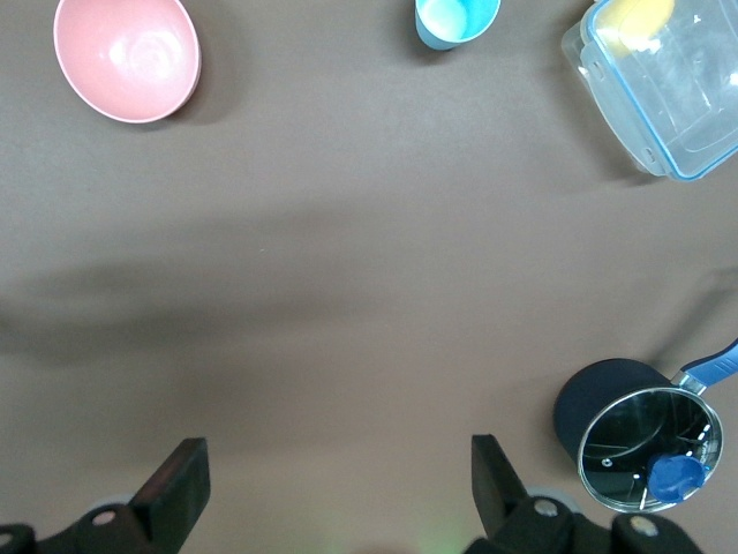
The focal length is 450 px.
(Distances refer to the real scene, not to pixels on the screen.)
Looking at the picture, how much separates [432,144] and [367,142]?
2.91 inches

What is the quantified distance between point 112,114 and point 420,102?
1.055 feet

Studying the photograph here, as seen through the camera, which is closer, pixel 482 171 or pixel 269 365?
pixel 482 171

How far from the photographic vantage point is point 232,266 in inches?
21.07

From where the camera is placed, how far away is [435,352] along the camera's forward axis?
57.3 cm

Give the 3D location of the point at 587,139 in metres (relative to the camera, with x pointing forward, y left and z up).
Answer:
(0.502, -0.244, 0.158)

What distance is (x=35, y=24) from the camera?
460mm

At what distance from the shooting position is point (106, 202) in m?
0.51

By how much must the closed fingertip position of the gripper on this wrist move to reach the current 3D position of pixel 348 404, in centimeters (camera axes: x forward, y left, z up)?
(42.7, 2.0, -10.7)

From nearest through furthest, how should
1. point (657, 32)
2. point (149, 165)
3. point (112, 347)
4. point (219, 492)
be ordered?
point (657, 32), point (149, 165), point (112, 347), point (219, 492)

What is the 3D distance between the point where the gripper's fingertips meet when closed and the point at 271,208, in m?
0.40

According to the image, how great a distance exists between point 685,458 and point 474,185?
387mm

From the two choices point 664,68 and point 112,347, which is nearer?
point 664,68

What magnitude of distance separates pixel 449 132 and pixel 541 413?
0.39 metres

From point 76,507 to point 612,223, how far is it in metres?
0.81

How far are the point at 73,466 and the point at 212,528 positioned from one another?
0.692ft

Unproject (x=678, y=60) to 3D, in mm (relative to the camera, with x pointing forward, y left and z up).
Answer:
(441, -306, 218)

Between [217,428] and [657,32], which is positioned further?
[217,428]

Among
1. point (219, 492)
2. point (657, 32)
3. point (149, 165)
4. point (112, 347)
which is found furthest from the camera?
point (219, 492)

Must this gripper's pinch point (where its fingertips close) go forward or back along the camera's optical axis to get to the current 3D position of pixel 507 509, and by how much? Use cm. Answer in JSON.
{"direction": "back", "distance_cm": 5.1}

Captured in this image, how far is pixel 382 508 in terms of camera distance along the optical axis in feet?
2.10

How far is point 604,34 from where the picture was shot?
41.9 cm

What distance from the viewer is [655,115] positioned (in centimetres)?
43.8

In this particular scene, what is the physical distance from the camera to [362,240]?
52.9cm

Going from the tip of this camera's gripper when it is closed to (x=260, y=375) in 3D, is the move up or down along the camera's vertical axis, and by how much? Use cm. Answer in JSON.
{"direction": "down", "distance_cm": 6.6}

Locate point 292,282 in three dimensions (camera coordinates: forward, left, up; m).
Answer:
(0.542, 0.096, -0.004)

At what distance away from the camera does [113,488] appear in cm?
62.2
